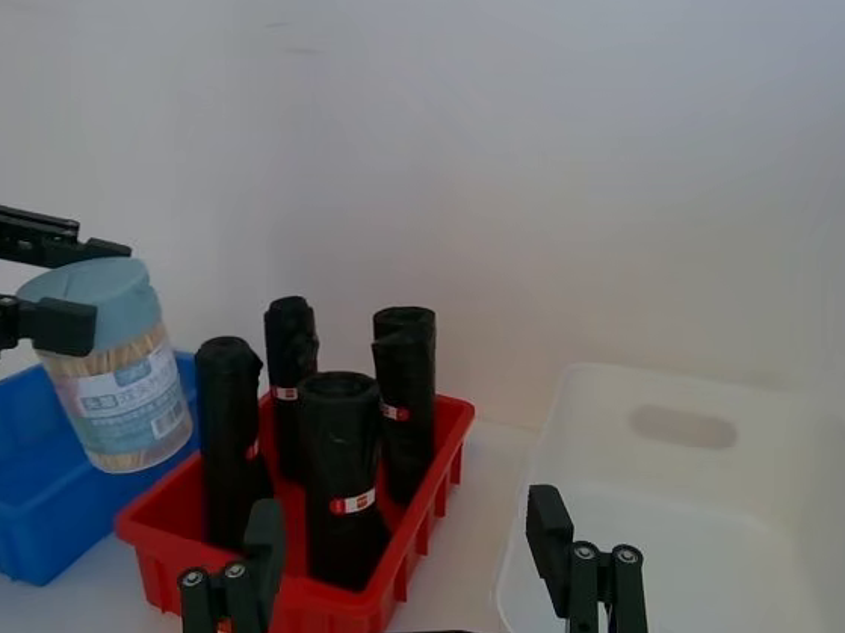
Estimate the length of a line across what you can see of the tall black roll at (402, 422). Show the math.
Real size ≈ 16.0 cm
Endpoints: (402, 503), (404, 307)
Apparent size = √((404 - 402)² + (503 - 307)²) = 196 px
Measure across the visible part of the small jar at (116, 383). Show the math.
Real size ≈ 8.8 cm
Endpoints: (76, 264), (144, 467)
Apparent size = √((144 - 76)² + (467 - 264)²) = 214 px
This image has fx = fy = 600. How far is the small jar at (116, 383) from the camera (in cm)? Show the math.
Depth = focal length × real size / apparent size = 600 × 8.8 / 214 = 24.7 cm
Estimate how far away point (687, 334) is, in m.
0.51
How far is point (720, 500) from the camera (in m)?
0.47
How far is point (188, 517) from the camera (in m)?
0.42
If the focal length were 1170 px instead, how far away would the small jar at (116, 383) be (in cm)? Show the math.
Depth = focal length × real size / apparent size = 1170 × 8.8 / 214 = 48.1 cm
